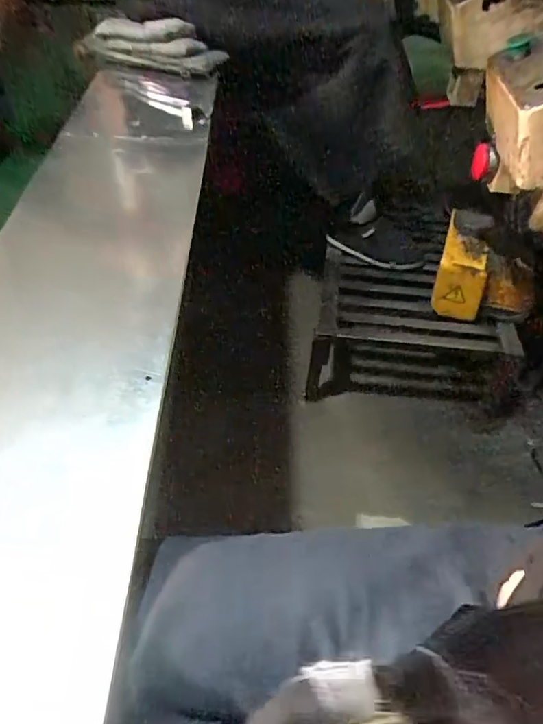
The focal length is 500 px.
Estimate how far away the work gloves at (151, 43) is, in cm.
91.6
